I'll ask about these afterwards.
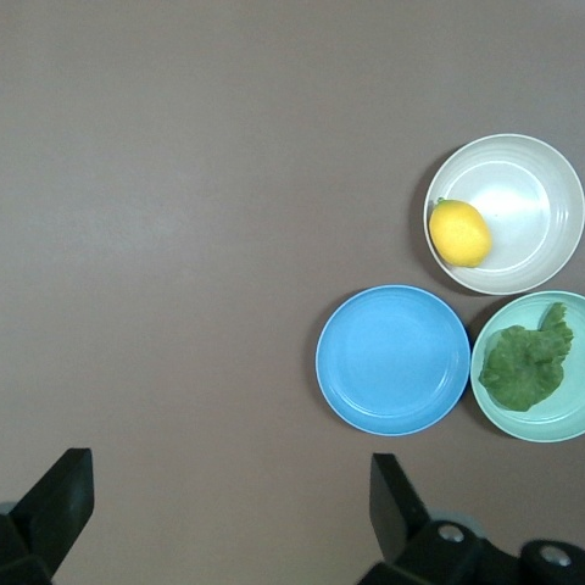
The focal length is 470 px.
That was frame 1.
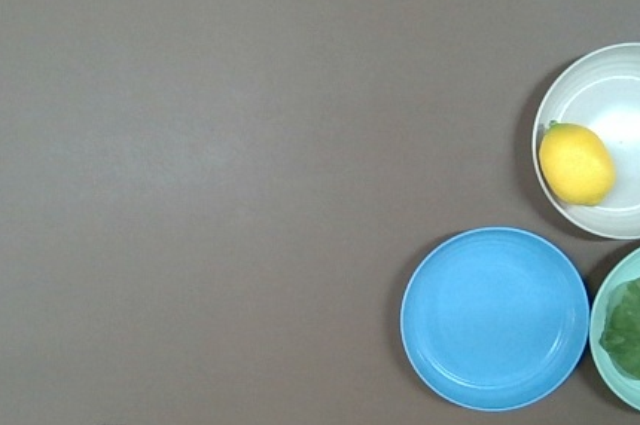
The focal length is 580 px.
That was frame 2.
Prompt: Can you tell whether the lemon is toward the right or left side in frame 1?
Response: right

